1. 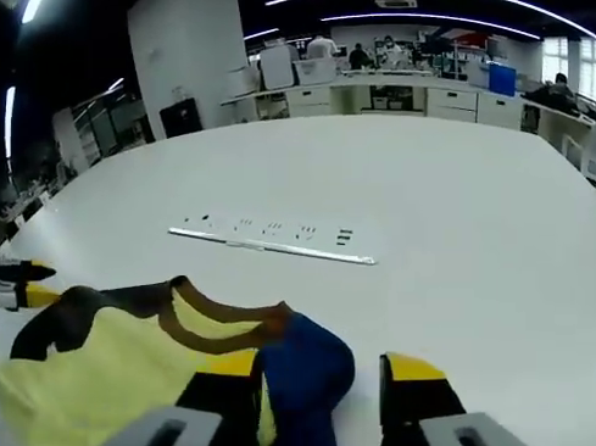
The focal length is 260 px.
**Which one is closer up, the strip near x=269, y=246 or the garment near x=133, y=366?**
The garment.

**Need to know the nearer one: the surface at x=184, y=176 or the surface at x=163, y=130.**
The surface at x=184, y=176.

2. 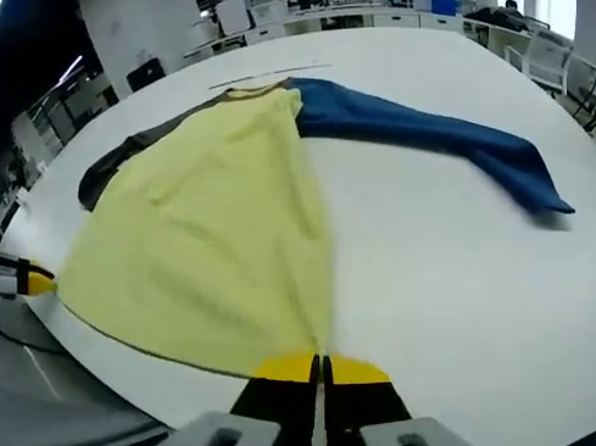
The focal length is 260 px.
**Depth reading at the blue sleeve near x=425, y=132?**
211 millimetres.

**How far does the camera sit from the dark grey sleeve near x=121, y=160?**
389 millimetres.

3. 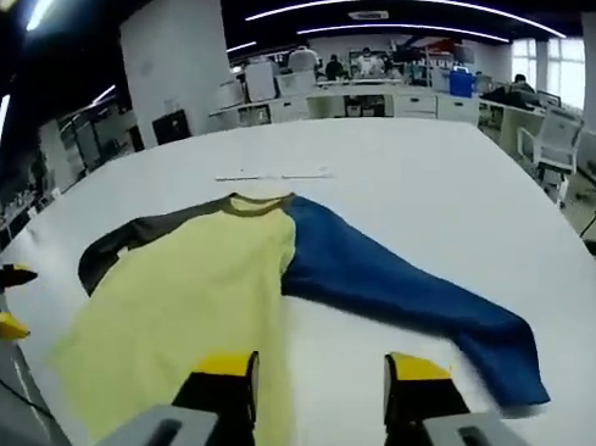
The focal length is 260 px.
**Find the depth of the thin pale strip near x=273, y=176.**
555 millimetres.

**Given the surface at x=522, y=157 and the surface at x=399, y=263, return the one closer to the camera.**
The surface at x=399, y=263.

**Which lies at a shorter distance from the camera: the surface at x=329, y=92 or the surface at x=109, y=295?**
The surface at x=109, y=295.

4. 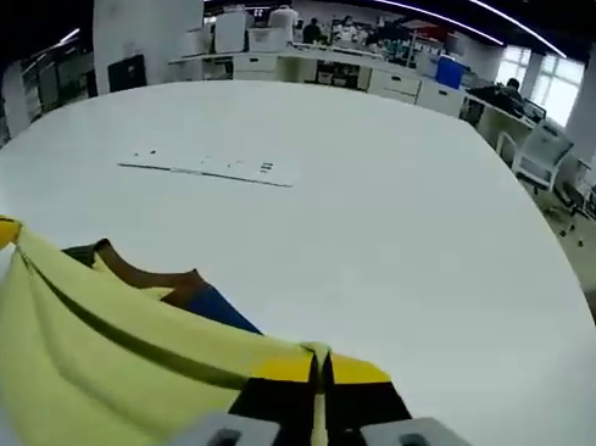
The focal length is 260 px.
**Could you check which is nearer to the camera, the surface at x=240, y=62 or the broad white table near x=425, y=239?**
The broad white table near x=425, y=239.

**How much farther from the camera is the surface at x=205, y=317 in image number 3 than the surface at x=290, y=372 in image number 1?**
112 millimetres.

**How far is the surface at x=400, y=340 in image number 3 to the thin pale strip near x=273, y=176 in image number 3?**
438 millimetres.

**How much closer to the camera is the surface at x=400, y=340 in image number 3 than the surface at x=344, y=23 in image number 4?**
4136 millimetres.

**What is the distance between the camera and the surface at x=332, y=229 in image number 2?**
176 millimetres.

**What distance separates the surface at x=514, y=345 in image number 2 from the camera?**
92 millimetres.

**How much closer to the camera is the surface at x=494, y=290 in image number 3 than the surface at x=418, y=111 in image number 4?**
453 millimetres.

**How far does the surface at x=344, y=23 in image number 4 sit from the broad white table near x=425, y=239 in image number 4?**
6064 millimetres.

